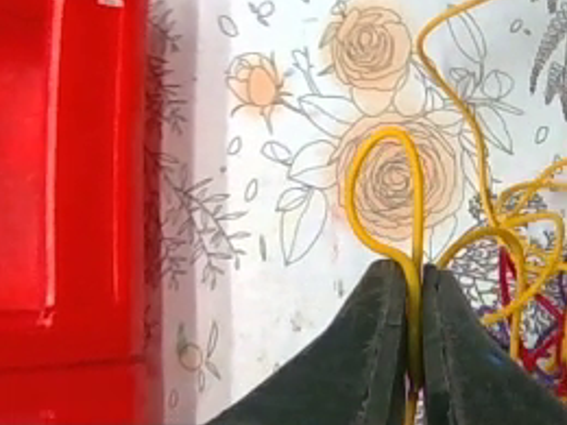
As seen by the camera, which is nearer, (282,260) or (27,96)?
(282,260)

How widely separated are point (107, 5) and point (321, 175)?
8.1cm

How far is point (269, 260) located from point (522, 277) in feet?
0.263

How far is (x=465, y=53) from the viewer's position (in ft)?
0.846

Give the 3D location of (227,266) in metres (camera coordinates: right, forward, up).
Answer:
(-0.017, 0.282, -0.017)

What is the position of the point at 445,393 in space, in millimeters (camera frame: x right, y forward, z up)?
(17, 87, -19)

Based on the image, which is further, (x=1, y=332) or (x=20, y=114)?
(x=20, y=114)

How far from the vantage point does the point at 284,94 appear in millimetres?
277

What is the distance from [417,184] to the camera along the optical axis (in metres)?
0.260

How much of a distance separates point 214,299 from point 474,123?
0.100m

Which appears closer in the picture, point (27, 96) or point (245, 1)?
point (245, 1)

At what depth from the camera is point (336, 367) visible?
0.096m

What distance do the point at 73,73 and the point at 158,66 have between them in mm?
42

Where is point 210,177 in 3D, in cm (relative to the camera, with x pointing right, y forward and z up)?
(-2.3, 28.5, 1.2)

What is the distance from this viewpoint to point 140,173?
264 millimetres

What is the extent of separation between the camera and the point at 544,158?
249 mm

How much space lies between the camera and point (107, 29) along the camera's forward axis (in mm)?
260

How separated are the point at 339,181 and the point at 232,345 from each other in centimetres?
6.2

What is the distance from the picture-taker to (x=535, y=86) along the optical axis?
25.0 cm

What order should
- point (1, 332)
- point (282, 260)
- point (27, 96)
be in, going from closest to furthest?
1. point (1, 332)
2. point (282, 260)
3. point (27, 96)

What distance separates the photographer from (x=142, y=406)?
0.264 m

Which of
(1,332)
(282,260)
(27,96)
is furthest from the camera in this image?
(27,96)
